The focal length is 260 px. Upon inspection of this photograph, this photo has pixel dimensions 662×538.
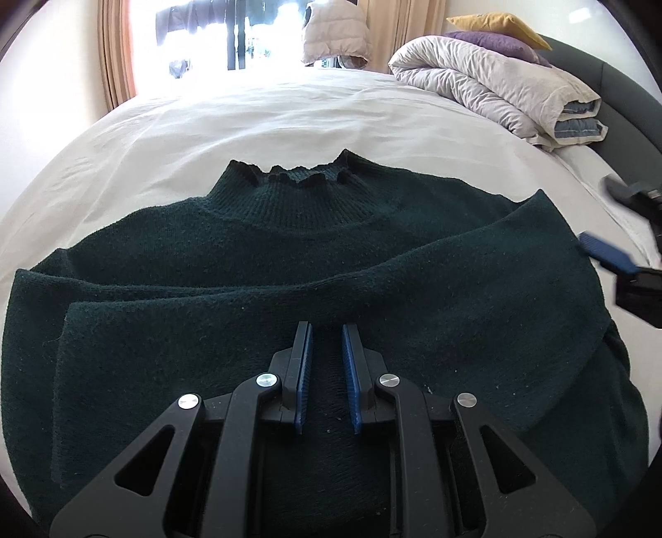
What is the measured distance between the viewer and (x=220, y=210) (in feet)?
0.52

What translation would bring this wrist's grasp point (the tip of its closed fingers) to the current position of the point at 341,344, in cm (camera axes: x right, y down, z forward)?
(0.8, 0.0, -2.1)

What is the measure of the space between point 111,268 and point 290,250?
117mm

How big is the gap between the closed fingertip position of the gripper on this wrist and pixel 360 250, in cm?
5.0

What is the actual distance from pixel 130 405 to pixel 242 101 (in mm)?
523

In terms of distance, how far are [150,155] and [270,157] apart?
0.527 feet

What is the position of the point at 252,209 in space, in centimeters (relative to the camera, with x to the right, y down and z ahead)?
(-4.7, -3.8, 16.1)

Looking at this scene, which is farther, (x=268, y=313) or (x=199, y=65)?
(x=199, y=65)

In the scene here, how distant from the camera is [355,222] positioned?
16.0cm

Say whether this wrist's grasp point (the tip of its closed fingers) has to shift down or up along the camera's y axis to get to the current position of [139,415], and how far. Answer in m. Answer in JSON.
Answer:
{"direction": "down", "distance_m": 0.029}

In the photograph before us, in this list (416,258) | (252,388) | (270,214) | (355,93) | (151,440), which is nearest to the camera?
(151,440)

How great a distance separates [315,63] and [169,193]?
1.93 metres

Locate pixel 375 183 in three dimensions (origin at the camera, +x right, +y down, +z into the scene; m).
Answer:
(0.040, -0.065, 0.189)

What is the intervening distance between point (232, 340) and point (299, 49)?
2057mm

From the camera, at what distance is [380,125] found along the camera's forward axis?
1.159 feet

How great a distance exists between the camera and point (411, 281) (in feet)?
0.40

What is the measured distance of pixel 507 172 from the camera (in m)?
0.31

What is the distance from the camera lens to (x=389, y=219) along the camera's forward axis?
16.3 cm

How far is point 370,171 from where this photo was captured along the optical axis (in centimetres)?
19.5

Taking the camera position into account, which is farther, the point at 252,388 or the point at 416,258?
the point at 416,258

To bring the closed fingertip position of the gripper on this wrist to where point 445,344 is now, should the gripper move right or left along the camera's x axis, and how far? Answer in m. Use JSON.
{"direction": "right", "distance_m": 0.055}

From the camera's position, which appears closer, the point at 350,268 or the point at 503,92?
the point at 350,268

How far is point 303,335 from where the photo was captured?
0.10m

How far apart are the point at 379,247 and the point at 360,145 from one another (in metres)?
0.19

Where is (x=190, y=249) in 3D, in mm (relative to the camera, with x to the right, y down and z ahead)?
(-80, -10, 138)

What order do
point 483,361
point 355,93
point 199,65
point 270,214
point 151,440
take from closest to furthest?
point 151,440, point 483,361, point 270,214, point 355,93, point 199,65

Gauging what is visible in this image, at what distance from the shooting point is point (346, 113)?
37.7 centimetres
